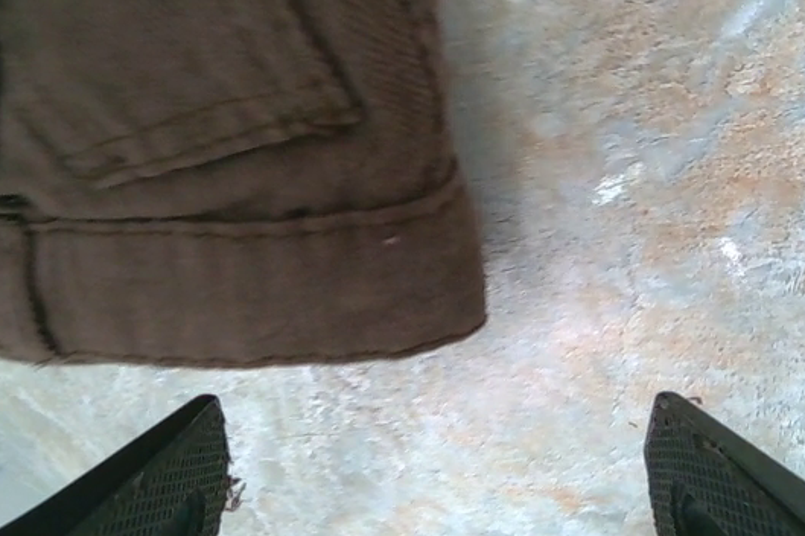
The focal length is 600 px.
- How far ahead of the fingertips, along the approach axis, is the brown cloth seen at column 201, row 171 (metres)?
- 0.024 m.
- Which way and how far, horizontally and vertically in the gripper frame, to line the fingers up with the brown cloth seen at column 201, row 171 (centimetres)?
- Left 4.1 cm, up 3.4 cm.
